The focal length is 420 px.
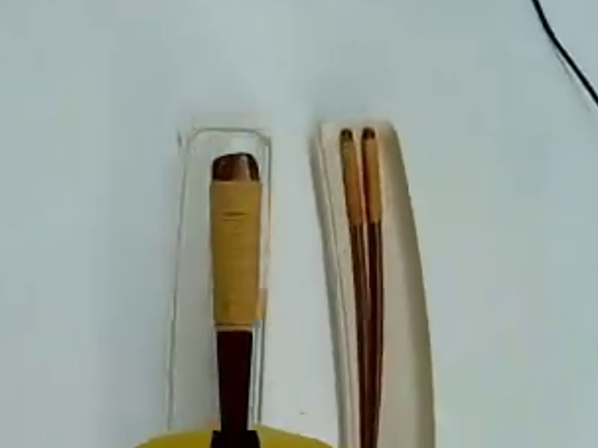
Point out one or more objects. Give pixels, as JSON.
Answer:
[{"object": "tan band", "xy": [235, 257]}]

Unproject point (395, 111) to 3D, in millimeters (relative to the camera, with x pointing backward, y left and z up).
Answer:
(-285, -70, 79)

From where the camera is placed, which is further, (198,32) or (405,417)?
(198,32)

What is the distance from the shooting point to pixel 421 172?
0.906 feet

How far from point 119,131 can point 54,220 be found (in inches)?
2.78

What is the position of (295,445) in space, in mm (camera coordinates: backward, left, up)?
(-95, -1, -55)

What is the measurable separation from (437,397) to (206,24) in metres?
0.30

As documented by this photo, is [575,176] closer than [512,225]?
No

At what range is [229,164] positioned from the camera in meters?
0.13

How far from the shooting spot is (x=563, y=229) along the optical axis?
0.29 metres

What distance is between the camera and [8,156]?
227mm

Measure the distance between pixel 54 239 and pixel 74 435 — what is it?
0.12m

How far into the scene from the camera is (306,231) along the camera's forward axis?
249mm

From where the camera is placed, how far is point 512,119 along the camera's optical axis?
1.013 ft

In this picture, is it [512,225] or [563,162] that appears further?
[563,162]

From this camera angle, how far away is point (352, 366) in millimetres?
226

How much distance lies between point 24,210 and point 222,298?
0.592ft

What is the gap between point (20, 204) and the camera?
0.724 ft
